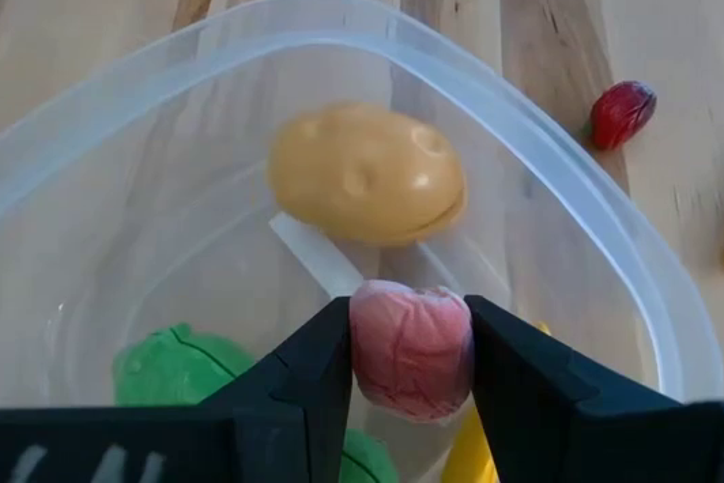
Question: How broad is the red strawberry located at (622, 110)? Answer in metres.
Answer: 0.017 m

Question: Next: the tan potato located at (365, 170) or the small pink rounded toy fruit located at (413, 355), which is closer to the camera?
Answer: The small pink rounded toy fruit

Question: What distance separates the red strawberry located at (622, 110) from the camera? Answer in metres.
Answer: 0.150 m

